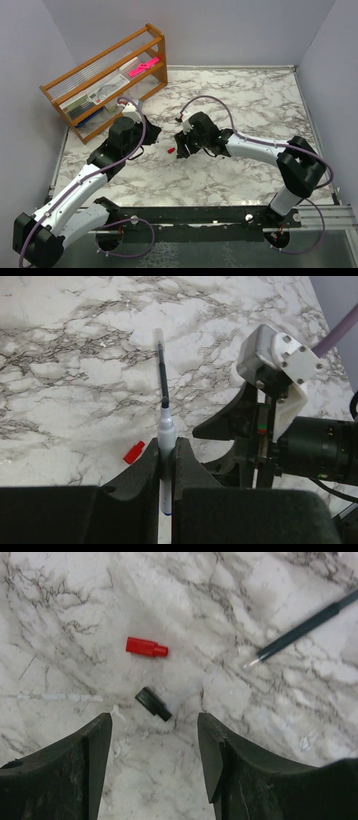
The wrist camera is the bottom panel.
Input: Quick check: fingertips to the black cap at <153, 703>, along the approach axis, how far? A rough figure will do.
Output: About 4 cm, forward only.
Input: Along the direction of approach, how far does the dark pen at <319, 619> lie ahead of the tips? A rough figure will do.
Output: 7 cm along the approach axis.
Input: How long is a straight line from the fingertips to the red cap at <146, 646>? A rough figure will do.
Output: Approximately 7 cm.
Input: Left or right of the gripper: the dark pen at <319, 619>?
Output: I'd say right.
